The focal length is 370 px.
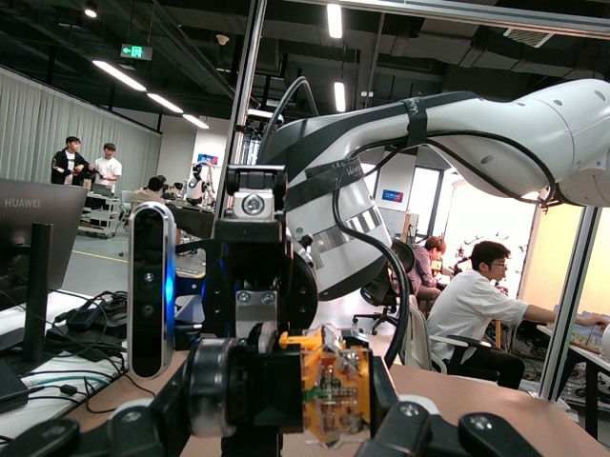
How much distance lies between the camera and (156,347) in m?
0.213

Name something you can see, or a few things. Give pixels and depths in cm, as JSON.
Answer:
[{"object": "orange switch", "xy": [334, 394], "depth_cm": 12.7}]

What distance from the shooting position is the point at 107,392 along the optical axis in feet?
2.627

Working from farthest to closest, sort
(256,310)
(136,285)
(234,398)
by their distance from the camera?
1. (136,285)
2. (256,310)
3. (234,398)

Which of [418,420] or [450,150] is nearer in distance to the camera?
[418,420]

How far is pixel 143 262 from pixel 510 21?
1311mm

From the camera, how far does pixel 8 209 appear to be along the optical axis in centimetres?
80.9

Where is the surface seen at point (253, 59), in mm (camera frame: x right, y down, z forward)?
(-182, -574, 1218)

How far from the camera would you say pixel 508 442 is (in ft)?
0.310

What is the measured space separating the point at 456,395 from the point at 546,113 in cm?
98.0

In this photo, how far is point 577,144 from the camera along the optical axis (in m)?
0.418

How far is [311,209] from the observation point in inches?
14.80

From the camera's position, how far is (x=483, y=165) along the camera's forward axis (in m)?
0.420

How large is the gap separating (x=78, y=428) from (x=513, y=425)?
3.935ft

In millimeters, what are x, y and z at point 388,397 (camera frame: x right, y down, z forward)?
(27, 55, 122)

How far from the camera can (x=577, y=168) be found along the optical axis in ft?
1.425

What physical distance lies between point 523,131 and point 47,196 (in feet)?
3.443

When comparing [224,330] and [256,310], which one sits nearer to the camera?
[256,310]
